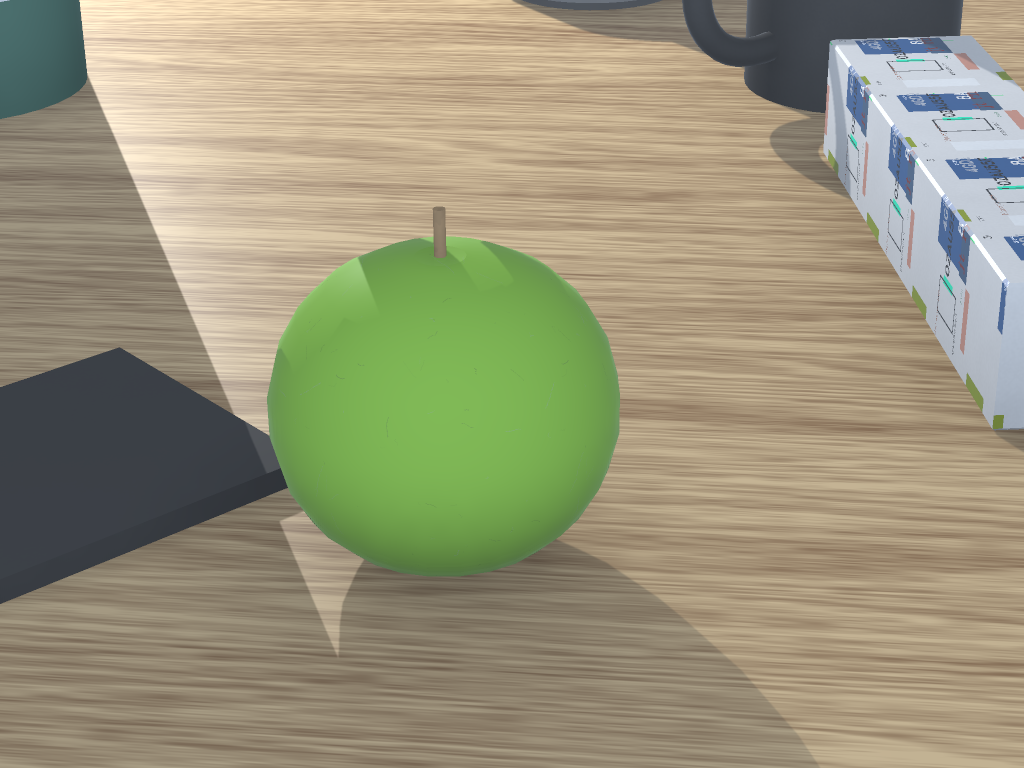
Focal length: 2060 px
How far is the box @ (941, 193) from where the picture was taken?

Looks like 52.6 centimetres.

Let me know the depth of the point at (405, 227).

Approximately 61.0 centimetres.

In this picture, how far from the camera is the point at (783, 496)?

Approximately 46.3 centimetres.

